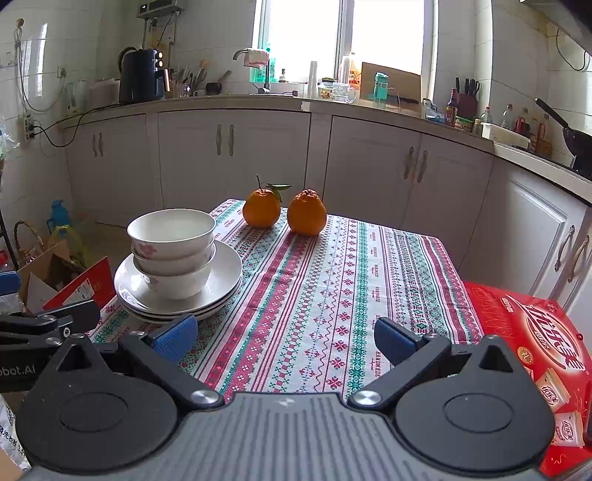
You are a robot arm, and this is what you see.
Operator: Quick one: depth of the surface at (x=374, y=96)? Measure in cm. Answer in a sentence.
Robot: The estimated depth of the surface at (x=374, y=96) from the camera is 116.5 cm.
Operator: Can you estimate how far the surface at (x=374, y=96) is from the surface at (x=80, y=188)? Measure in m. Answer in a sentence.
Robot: The surface at (x=80, y=188) and the surface at (x=374, y=96) sit about 1.867 m from each other.
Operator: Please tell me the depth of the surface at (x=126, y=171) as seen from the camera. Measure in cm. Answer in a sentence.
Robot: The range from the camera to the surface at (x=126, y=171) is 130.7 cm.
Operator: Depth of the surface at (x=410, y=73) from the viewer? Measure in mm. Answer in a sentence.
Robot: From the viewpoint of this photo, the surface at (x=410, y=73) is 1213 mm away.
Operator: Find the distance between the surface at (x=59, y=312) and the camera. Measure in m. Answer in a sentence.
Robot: In camera coordinates, the surface at (x=59, y=312) has a depth of 0.106 m.
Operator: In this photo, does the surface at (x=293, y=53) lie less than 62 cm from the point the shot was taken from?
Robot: No
